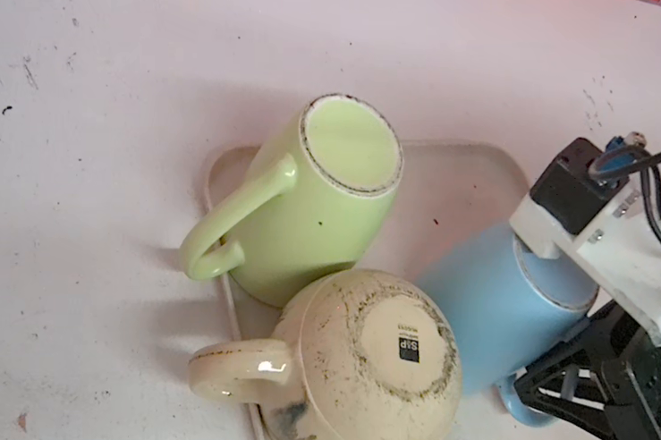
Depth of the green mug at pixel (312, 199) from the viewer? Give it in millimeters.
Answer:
287
